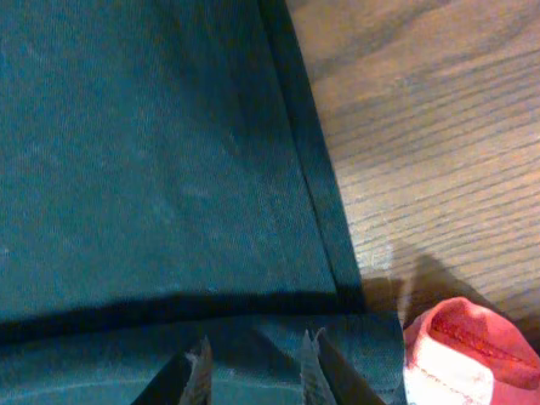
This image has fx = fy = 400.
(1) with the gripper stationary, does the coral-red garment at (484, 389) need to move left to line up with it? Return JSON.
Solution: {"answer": true}
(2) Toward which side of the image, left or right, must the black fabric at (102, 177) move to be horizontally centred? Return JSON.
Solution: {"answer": "right"}
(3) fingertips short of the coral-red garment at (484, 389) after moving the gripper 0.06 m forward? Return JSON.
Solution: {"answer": false}
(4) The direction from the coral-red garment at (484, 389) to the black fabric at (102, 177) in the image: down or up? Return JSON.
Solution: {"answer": "up"}
